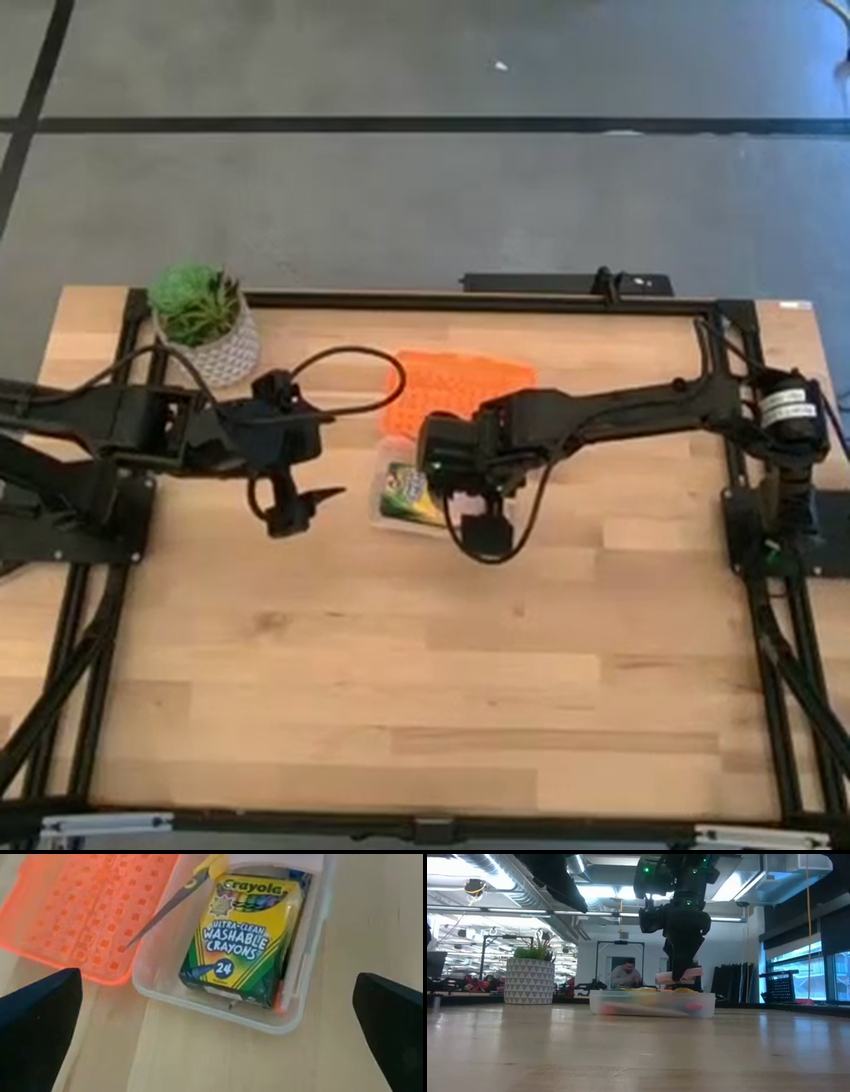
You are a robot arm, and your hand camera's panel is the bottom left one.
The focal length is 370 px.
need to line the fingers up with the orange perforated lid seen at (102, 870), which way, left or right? left
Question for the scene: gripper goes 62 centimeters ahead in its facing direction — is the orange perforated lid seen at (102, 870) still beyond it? no
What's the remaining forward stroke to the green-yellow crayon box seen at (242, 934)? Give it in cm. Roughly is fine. 17 centimeters
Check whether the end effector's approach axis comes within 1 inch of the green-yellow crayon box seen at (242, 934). no
